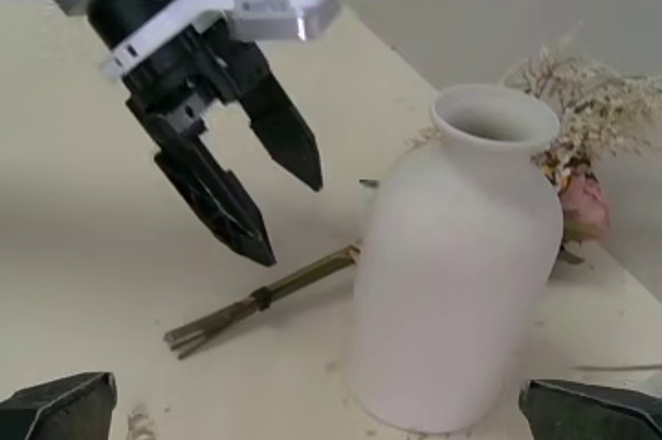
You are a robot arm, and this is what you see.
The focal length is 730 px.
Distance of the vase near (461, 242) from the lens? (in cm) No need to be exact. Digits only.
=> 26
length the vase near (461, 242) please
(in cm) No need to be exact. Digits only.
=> 15
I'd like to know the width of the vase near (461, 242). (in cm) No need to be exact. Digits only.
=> 7
